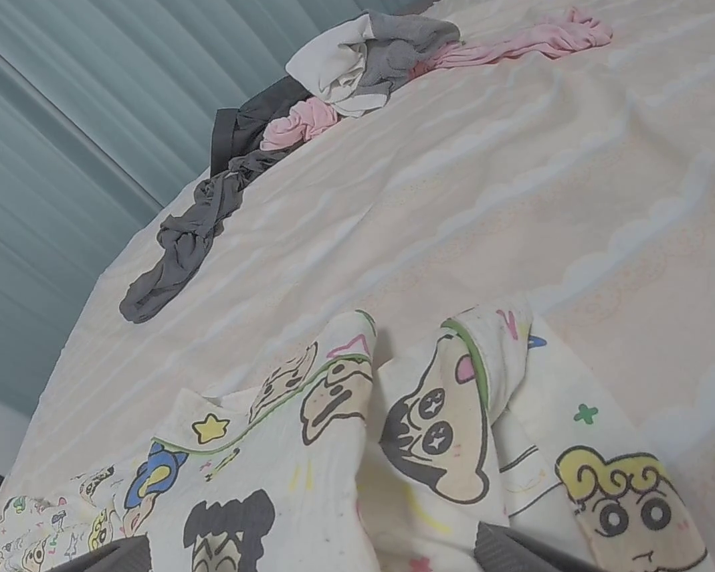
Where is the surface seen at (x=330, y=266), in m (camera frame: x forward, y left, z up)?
(0.245, 0.019, 0.014)

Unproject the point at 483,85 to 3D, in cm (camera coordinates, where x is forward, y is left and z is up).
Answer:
(33.8, -13.0, 20.7)

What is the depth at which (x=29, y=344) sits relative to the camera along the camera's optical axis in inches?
53.84

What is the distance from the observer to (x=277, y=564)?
0.229 ft

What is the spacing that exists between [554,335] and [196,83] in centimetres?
154.9

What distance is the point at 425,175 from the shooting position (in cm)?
26.1

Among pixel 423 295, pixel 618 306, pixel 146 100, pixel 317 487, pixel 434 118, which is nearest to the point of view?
pixel 317 487

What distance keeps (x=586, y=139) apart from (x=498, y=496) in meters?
0.219

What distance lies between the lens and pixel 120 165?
4.067 feet

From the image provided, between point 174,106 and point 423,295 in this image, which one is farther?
point 174,106

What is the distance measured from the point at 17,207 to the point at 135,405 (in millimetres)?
1606

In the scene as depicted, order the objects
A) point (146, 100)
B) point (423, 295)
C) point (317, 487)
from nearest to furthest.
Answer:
point (317, 487) → point (423, 295) → point (146, 100)

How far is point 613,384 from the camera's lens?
0.348ft

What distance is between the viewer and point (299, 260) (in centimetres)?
28.2

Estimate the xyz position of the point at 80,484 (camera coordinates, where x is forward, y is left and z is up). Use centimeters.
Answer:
(21.3, 24.6, -16.7)

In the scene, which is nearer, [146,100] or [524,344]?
[524,344]

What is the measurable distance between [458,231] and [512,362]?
101 millimetres

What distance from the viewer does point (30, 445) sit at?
431 mm

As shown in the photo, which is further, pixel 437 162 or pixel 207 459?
pixel 437 162

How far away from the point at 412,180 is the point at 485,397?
19.6cm

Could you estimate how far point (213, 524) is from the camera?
8.9 centimetres

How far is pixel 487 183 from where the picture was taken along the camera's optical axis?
0.218m

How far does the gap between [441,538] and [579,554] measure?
41 mm
